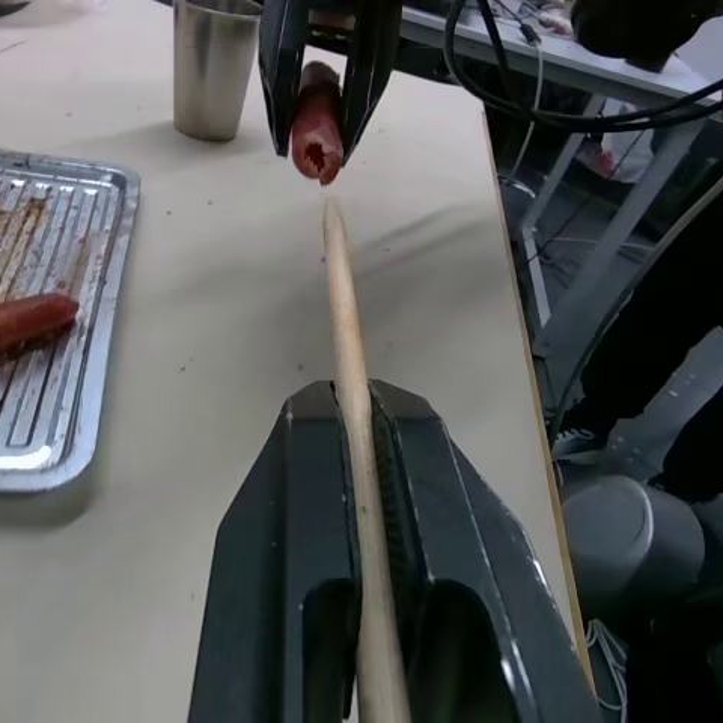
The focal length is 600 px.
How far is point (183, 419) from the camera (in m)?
0.22
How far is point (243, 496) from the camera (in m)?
0.07
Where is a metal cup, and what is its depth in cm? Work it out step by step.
Pixel: (216, 68)
Opposite edges: (173, 71), (250, 71)
Size in pixels = 250 - 173 = 77 px
Physical size ≈ 5.1 cm
Distance from the camera = focal length · physical size / size in pixels = 600 · 5.1 / 77 = 39.7 cm
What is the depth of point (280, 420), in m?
0.08
